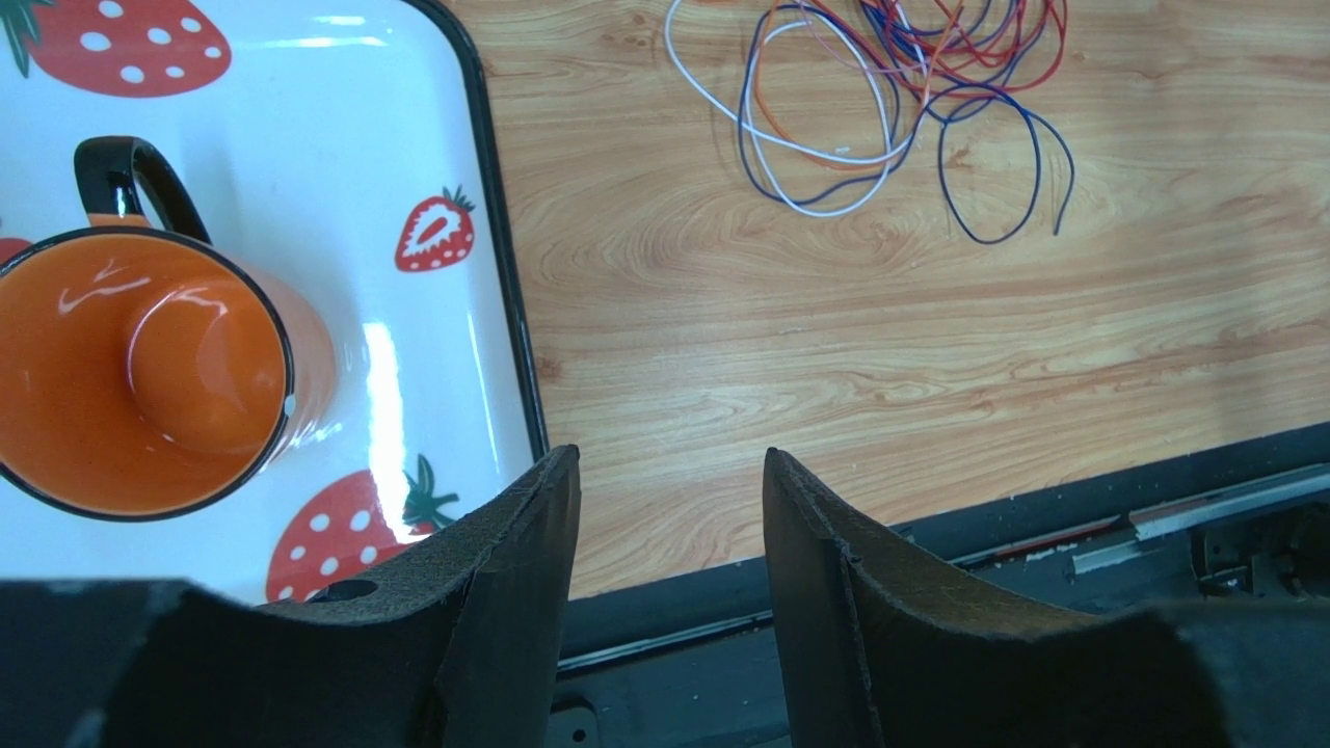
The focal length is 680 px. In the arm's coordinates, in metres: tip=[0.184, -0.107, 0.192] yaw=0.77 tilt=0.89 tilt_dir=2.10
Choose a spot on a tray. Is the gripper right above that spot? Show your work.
Tray: pixel (508, 266)
Where the gripper would land: (565, 411)
Gap right in the image ≈ -0.028 m
Gap up in the image ≈ 0.067 m
Image right, in the arm's axes = (cos(yaw), sin(yaw)) = (cos(0.77), sin(0.77)) = (0.718, 0.696)
Image up, in the arm's axes = (-sin(yaw), cos(yaw)) = (-0.696, 0.718)
Move = gap right × image right + gap up × image up = -0.028 × (0.718, 0.696) + 0.067 × (-0.696, 0.718) = (-0.067, 0.029) m
New position = tip + move = (0.184, -0.107) + (-0.067, 0.029) = (0.117, -0.078) m
Distance to move = √((-0.067)² + 0.029²) = 0.073 m
Lined up (within 0.02 m)? 0.073 ≥ 0.02, so no
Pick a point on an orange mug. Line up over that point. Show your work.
Orange mug: pixel (141, 374)
Where the gripper would land: (565, 411)
Gap right in the image ≈ -0.171 m
Gap up in the image ≈ 0.017 m
Image right, in the arm's axes = (cos(yaw), sin(yaw)) = (cos(0.77), sin(0.77)) = (0.718, 0.696)
Image up, in the arm's axes = (-sin(yaw), cos(yaw)) = (-0.696, 0.718)
Move = gap right × image right + gap up × image up = -0.171 × (0.718, 0.696) + 0.017 × (-0.696, 0.718) = (-0.135, -0.107) m
New position = tip + move = (0.184, -0.107) + (-0.135, -0.107) = (0.049, -0.214) m
Distance to move = √((-0.135)² + (-0.107)²) = 0.172 m
Lined up before the move (within 0.02 m)? 0.172 ≥ 0.02, so no
